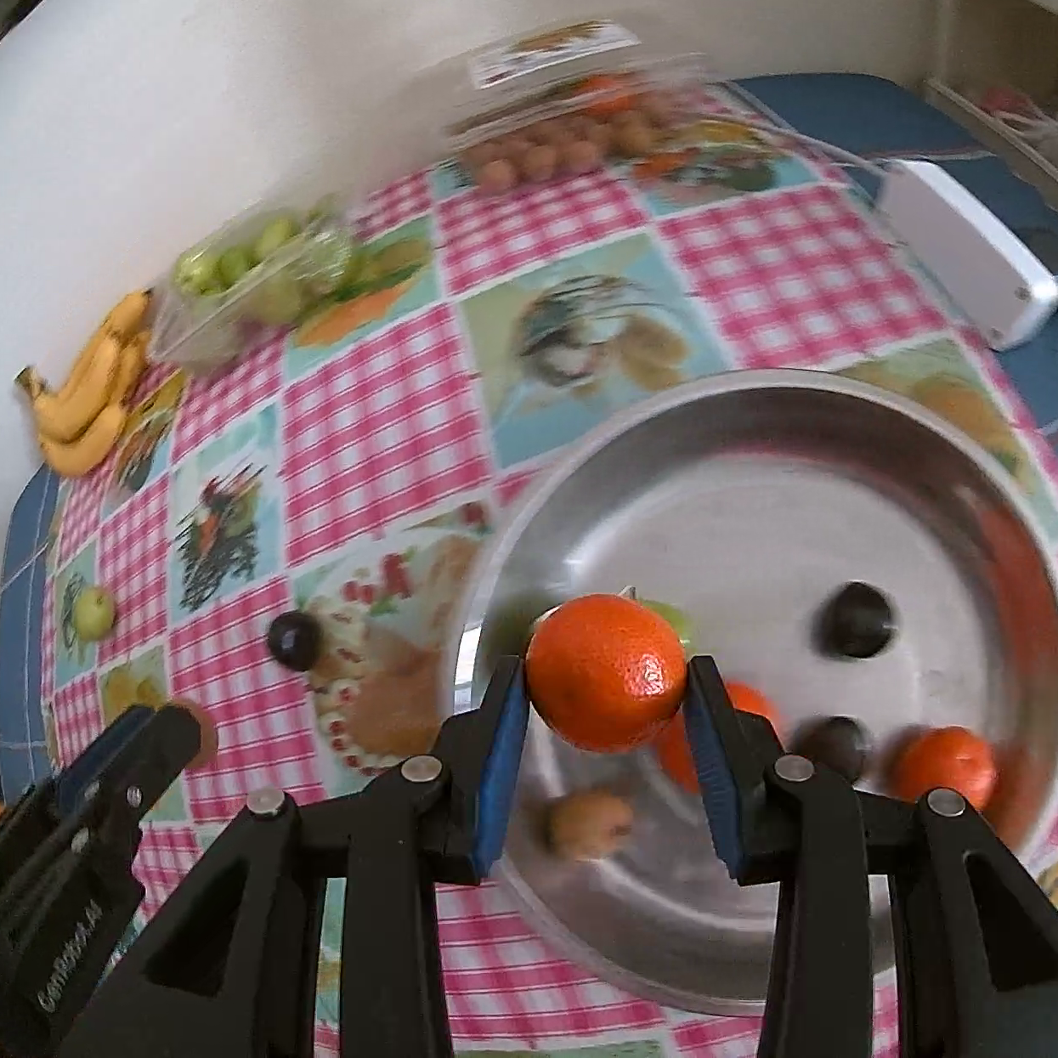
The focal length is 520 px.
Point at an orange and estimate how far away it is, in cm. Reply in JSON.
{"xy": [604, 660], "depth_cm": 10.3}
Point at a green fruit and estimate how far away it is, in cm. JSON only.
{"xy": [279, 231], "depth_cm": 29.6}
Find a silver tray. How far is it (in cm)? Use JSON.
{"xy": [737, 495], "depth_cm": 20.0}
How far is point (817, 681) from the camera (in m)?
0.176
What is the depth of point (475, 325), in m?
0.257
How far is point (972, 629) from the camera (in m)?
0.164
